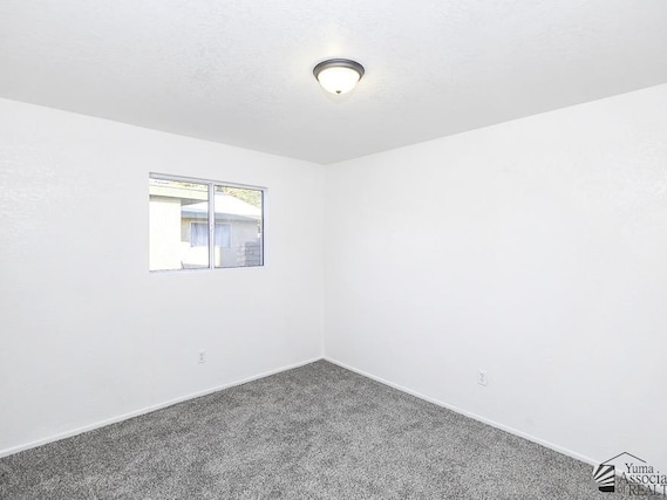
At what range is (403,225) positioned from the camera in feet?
12.1

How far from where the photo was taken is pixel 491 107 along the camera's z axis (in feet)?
8.50

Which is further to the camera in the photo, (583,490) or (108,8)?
(583,490)

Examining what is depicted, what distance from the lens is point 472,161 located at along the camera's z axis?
3116mm

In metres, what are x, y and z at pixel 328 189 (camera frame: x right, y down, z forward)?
(-0.06, -0.78, 4.53)

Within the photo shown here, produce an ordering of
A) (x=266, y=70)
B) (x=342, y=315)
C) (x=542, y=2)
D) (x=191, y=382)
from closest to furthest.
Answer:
1. (x=542, y=2)
2. (x=266, y=70)
3. (x=191, y=382)
4. (x=342, y=315)

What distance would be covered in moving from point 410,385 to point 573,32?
3127mm

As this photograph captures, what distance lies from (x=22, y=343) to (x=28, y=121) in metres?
1.60

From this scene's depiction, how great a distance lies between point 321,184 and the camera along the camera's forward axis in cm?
455

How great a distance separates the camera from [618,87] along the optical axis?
2236 millimetres

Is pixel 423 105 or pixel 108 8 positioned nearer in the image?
pixel 108 8

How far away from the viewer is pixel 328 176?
4519 millimetres

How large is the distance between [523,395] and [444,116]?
2.28 meters

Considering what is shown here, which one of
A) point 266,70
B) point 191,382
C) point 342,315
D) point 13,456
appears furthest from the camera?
point 342,315

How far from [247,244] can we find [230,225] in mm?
294

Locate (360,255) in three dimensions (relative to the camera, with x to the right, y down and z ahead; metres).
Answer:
(0.31, 0.07, 4.15)

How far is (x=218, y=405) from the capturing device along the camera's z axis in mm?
3289

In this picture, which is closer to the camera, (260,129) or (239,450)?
(239,450)

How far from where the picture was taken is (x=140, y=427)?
9.43 feet

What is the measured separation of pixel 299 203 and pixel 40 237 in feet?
8.24

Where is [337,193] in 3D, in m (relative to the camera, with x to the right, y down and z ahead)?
(0.04, -0.70, 4.41)

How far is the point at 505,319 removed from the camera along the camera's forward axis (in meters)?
2.93

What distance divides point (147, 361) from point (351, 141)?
2771 mm
